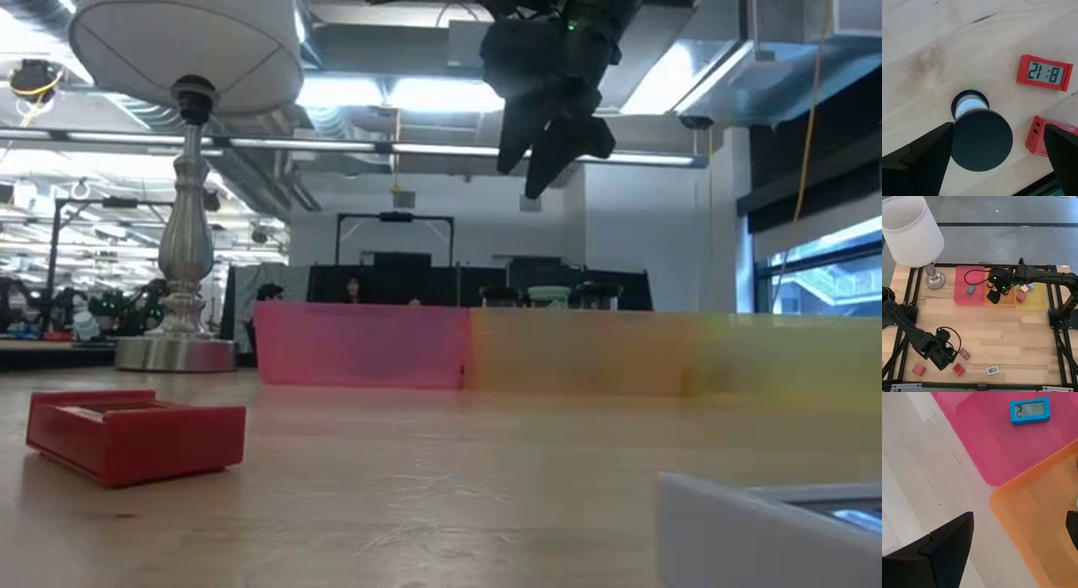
Query: For alignment with the blue clock block located at 1029,409, how should the TCP move sideways and vertically in the tool frame in centimeters?
Result: right 2.8, up 7.7
Query: Is the gripper going to be short of the orange tray located at 1051,527 even after moving 8.2 cm in the direction it points?
Result: Yes.
Query: Gripper vs the orange tray located at 1051,527 in the camera picture: move up or move down to point straight at it?
Result: down
Query: Are my fingertips within 55 cm of the red tray located at 979,424?
Result: Yes.
